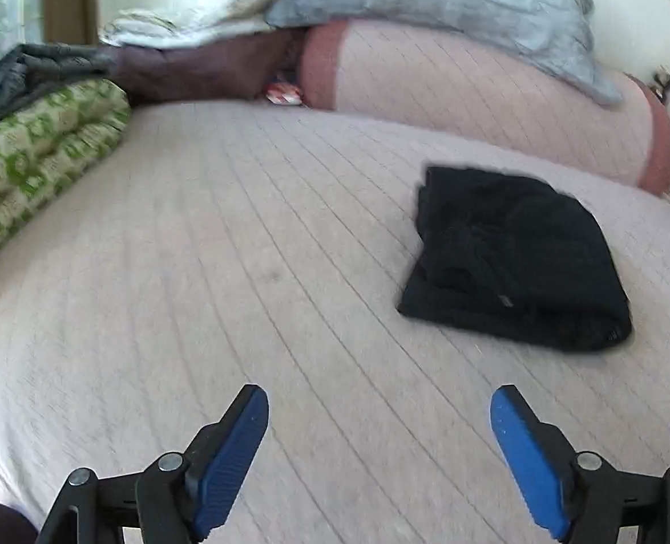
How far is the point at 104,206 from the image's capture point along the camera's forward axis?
35.2cm

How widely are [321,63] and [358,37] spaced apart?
8.5cm

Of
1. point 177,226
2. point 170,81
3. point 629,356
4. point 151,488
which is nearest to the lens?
point 151,488

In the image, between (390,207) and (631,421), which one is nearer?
(631,421)

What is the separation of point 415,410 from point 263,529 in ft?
0.366

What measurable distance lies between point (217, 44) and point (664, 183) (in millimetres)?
934

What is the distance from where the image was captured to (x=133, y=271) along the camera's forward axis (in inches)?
10.84

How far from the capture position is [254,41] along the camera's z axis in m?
0.541

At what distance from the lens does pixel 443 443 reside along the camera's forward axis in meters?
0.176

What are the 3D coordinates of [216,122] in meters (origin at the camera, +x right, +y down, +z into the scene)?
(-0.205, -0.250, 0.531)

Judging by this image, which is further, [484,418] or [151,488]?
[484,418]

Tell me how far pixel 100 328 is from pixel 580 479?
0.295 metres

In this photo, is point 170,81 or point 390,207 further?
point 170,81

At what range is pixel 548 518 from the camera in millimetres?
53

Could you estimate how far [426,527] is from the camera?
5.46 inches

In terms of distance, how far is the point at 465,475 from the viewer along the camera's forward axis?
0.160 m

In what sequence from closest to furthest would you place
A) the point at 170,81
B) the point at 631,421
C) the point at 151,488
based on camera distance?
the point at 151,488 < the point at 631,421 < the point at 170,81

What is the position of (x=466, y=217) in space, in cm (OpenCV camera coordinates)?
(10.1, -4.3, 25.6)

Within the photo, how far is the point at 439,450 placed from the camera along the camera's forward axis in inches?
6.80

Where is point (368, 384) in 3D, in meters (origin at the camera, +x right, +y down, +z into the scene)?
(0.020, 0.069, 0.207)

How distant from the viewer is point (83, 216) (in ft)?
1.113

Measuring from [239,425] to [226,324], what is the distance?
0.158 metres

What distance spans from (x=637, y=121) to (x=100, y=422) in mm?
861
